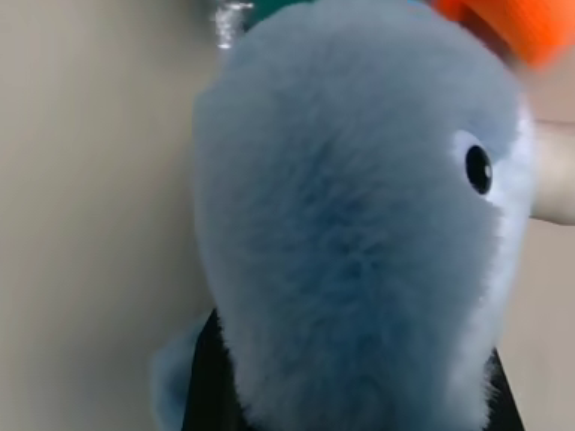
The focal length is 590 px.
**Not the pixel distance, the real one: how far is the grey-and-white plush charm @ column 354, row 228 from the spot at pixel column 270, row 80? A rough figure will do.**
Going straight from the grey-and-white plush charm @ column 354, row 228 to the spot at pixel column 270, row 80 covers 2 cm.

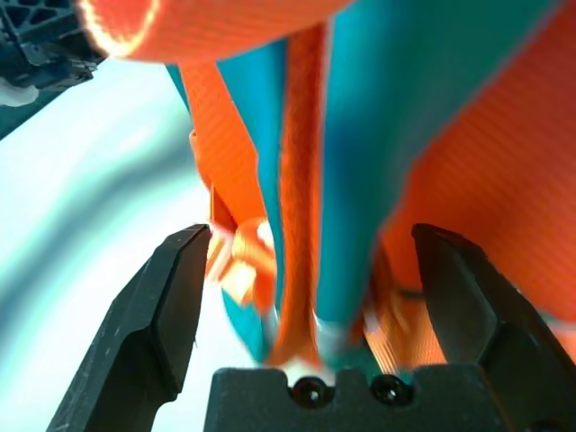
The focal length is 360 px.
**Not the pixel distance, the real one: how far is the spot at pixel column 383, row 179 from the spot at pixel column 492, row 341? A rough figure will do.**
Going straight from the spot at pixel column 383, row 179 to the spot at pixel column 492, row 341 covers 4 cm.

